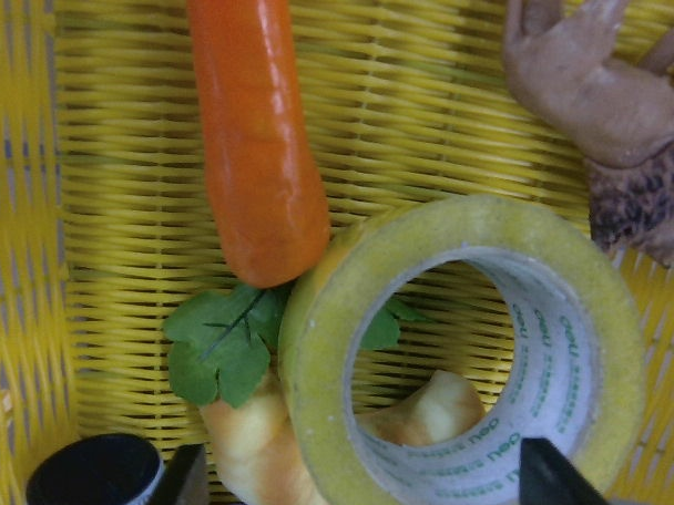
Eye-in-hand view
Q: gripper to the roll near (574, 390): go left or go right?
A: Right.
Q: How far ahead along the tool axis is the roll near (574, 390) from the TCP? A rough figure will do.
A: 8 mm.
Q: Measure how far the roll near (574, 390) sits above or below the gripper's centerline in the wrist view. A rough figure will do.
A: Up 17 mm.
